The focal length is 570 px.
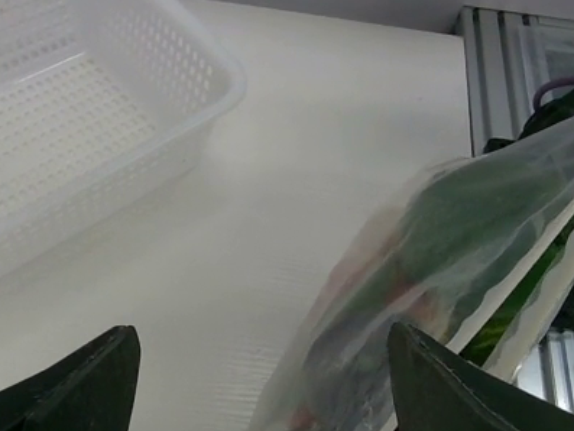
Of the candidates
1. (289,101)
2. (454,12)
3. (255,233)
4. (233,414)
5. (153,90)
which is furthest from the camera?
(454,12)

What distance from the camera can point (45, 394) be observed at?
0.302 ft

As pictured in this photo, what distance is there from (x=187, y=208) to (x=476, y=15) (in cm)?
43.5

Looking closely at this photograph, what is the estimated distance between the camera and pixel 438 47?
660mm

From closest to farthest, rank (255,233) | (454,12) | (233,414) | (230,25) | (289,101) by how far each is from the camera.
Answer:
(233,414)
(255,233)
(289,101)
(230,25)
(454,12)

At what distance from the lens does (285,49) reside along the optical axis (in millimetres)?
630

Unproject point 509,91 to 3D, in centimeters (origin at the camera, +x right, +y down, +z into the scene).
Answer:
(23.7, -13.1, 62.9)

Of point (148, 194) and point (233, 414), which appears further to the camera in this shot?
point (148, 194)

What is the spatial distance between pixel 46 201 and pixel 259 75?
0.302 metres

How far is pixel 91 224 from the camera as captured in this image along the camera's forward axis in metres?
0.473

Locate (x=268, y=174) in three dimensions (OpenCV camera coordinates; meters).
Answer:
(-0.018, -0.037, 0.530)

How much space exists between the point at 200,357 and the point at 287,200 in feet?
0.548

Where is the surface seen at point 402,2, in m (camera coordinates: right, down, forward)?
(0.136, -0.252, 0.703)

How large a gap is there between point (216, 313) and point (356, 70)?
320 millimetres

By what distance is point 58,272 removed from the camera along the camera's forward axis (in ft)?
1.472

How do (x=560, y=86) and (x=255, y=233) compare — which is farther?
(x=560, y=86)

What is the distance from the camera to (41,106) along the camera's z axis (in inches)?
21.40

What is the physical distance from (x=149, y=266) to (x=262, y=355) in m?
0.120

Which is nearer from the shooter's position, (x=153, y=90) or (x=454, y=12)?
(x=153, y=90)

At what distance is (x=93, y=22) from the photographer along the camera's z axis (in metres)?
0.571

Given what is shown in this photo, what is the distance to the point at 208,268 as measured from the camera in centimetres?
46.7

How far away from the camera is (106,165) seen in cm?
38.5

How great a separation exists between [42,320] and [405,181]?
1.123 feet
